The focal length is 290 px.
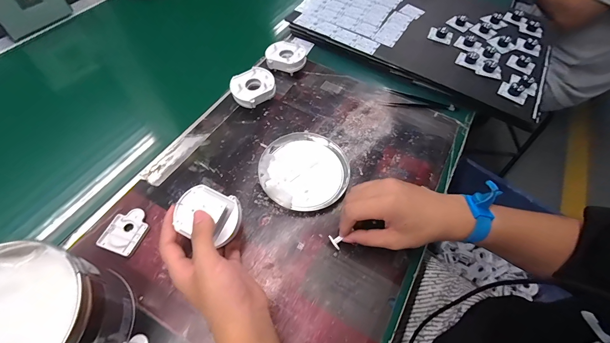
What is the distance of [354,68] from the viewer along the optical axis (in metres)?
0.556

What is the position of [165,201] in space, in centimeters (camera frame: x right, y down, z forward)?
(-18.6, 4.0, 38.9)

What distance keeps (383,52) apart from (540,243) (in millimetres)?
392

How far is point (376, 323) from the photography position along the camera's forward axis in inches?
13.13

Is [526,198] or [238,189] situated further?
[526,198]

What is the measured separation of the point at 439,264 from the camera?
566mm

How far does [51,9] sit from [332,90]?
0.568m

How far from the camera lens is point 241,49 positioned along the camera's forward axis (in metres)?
0.972

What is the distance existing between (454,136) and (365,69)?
0.663 feet

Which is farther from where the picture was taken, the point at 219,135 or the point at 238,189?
the point at 219,135

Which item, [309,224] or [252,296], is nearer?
[252,296]

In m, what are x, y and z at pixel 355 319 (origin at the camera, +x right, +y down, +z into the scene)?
(0.057, 0.169, 0.334)

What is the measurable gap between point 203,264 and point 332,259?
16.3 cm

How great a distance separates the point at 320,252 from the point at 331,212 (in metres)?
0.056

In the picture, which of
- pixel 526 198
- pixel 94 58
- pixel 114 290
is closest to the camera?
pixel 114 290

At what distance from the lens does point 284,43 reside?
53.0cm

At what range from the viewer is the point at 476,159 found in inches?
50.52

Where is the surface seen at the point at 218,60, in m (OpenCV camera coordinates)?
(-0.289, -0.371, 0.976)

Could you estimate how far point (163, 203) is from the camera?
387 millimetres

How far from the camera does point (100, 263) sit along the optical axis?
1.114ft

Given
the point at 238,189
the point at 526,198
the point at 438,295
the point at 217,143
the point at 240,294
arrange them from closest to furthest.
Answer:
1. the point at 240,294
2. the point at 238,189
3. the point at 217,143
4. the point at 438,295
5. the point at 526,198

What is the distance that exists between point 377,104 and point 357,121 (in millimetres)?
60

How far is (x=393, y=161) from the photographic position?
45.1 cm
